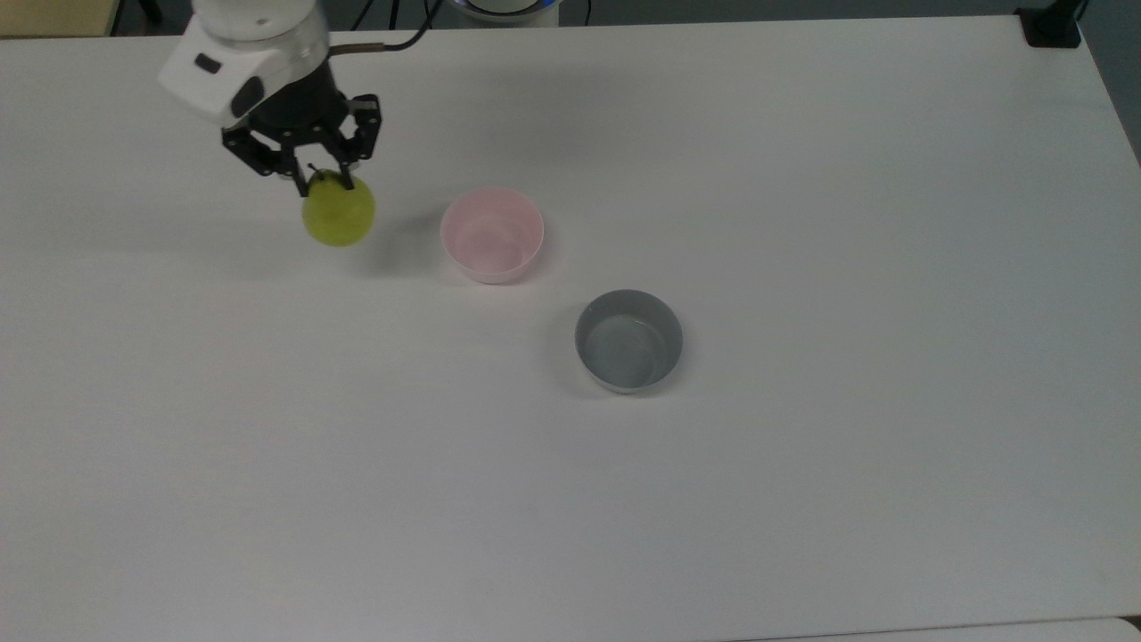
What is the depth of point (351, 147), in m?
0.740
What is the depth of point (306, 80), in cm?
62.0
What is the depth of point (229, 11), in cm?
54.0
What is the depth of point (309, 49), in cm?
59.3
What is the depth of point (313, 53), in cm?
59.9
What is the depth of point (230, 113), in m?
0.570
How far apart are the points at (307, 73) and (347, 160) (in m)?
0.124
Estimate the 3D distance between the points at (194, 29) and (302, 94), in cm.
8.6
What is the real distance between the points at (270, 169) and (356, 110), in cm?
10.2
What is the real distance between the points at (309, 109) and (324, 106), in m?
0.015
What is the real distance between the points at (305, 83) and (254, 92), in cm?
5.0
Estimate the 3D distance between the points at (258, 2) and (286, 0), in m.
0.020
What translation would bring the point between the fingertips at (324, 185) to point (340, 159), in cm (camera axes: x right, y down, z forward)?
2.8, -1.6, -4.5
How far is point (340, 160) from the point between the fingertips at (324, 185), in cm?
5.6
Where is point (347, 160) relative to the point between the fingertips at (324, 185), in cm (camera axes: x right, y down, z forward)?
3.4, -1.6, -4.3
